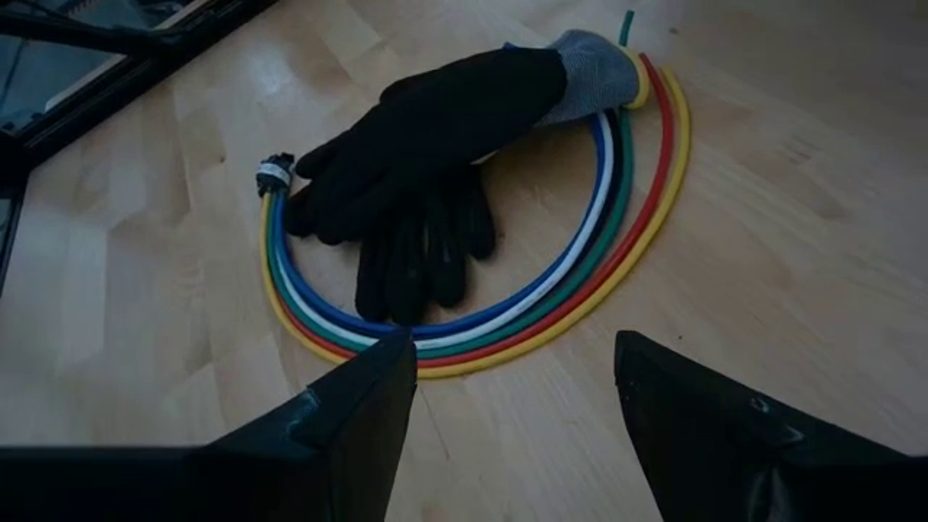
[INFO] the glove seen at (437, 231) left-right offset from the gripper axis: 3 cm to the left
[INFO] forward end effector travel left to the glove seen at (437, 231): 16 cm
